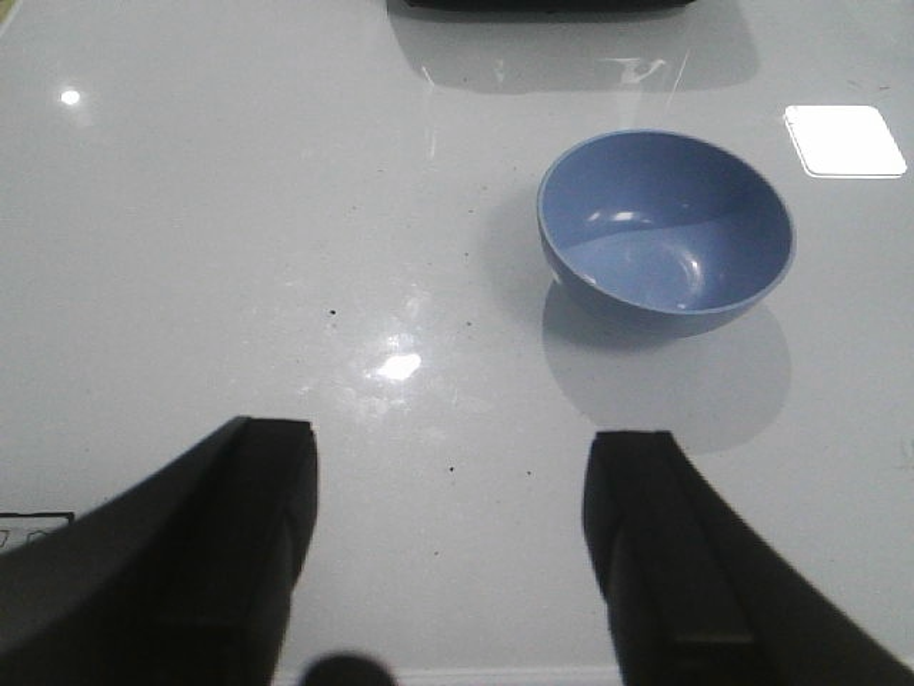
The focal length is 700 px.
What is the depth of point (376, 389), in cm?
37.0
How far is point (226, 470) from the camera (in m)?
0.10
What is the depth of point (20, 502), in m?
0.33
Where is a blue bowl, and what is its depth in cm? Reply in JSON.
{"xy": [667, 236], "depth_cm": 43.0}
